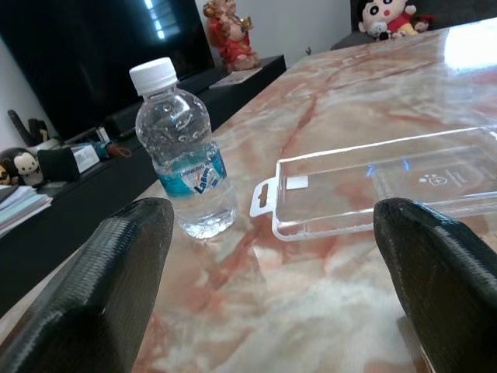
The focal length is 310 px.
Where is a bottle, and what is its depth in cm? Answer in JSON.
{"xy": [173, 122], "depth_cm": 20.5}
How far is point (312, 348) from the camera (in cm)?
14.7
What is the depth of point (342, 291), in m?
0.170
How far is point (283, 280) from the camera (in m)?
0.187
